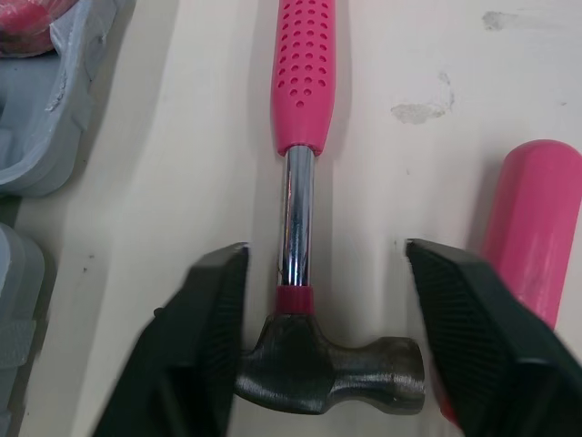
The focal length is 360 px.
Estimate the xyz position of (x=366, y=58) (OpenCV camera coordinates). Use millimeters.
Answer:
(27, -59, 130)

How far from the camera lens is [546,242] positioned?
91 millimetres

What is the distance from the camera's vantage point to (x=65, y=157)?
0.111 metres

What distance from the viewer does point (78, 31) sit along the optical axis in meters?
0.115

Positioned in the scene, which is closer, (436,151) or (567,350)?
(567,350)

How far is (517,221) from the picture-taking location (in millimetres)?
96

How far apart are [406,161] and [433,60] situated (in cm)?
4.2

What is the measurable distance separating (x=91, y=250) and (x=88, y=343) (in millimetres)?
28

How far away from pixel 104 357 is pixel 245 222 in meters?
0.057

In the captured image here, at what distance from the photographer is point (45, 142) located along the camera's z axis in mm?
103

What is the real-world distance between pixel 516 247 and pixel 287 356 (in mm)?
67

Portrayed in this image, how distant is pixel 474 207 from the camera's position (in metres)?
0.112

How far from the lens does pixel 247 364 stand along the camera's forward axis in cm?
9.2

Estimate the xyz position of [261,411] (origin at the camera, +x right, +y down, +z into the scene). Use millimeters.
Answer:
(-9, 54, 100)

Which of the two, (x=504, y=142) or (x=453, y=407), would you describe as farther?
(x=504, y=142)

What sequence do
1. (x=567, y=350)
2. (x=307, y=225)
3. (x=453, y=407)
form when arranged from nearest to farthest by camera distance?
(x=567, y=350) < (x=453, y=407) < (x=307, y=225)

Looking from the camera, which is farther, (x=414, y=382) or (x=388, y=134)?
(x=388, y=134)

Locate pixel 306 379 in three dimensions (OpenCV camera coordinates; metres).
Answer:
(0.004, 0.041, 0.090)

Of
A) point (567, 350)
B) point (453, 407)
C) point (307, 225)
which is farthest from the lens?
point (307, 225)

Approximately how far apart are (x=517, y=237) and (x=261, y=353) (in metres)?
0.075

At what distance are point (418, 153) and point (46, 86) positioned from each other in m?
0.131

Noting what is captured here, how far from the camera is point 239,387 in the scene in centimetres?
9.1

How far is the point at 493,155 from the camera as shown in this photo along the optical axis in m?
0.117
